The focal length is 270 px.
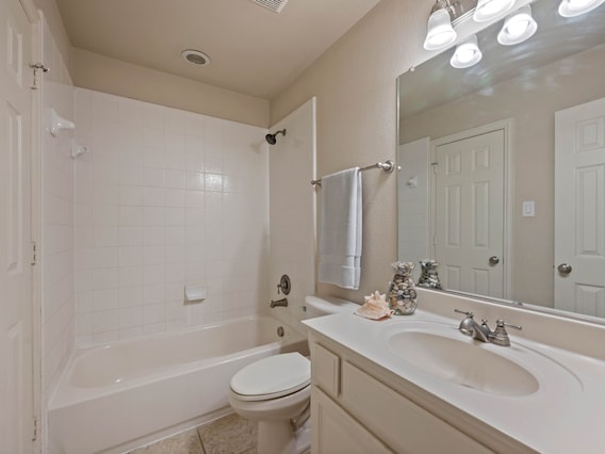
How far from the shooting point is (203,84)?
7.35 feet

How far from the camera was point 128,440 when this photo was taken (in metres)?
1.40

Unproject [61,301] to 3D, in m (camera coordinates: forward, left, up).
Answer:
(1.48, 1.32, -0.40)

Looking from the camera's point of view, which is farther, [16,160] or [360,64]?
[360,64]

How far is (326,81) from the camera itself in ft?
5.83

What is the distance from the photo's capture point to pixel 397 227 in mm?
1315

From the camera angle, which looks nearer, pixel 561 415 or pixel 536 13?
pixel 561 415

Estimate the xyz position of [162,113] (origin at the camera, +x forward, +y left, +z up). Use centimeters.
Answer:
(207, 108, 88)

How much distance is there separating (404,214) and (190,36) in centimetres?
169

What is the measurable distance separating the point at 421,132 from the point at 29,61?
1686 mm

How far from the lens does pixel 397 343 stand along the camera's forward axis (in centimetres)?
93

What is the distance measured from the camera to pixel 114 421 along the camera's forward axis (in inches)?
53.4

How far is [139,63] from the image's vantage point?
1.98m

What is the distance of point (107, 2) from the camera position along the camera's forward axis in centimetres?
143

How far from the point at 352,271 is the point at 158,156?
1.70 meters

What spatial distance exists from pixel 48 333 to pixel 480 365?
5.85 ft

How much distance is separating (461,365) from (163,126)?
7.71 ft

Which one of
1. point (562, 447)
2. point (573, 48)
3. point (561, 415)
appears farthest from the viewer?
point (573, 48)

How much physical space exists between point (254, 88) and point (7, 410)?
235cm

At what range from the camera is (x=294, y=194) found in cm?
211

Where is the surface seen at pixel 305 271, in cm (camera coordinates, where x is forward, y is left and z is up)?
(196, -2, -33)

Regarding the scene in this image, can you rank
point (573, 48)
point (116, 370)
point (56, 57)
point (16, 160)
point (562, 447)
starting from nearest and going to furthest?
point (562, 447) → point (573, 48) → point (16, 160) → point (56, 57) → point (116, 370)

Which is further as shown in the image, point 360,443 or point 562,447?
point 360,443
